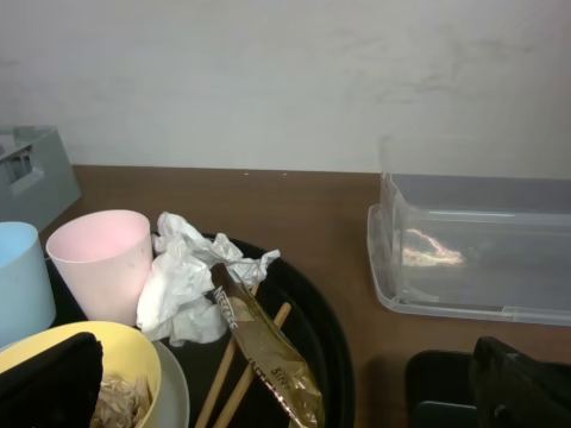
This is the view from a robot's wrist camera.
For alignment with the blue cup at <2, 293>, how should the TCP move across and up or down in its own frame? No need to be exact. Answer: Left by 21 centimetres, then down by 10 centimetres
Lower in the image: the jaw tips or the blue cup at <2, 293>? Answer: The jaw tips
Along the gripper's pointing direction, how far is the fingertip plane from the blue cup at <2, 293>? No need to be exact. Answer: About 16 centimetres
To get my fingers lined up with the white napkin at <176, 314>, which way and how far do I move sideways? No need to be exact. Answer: Left by 9 centimetres
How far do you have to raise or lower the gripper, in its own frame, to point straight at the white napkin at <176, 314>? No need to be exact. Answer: Down by 13 centimetres
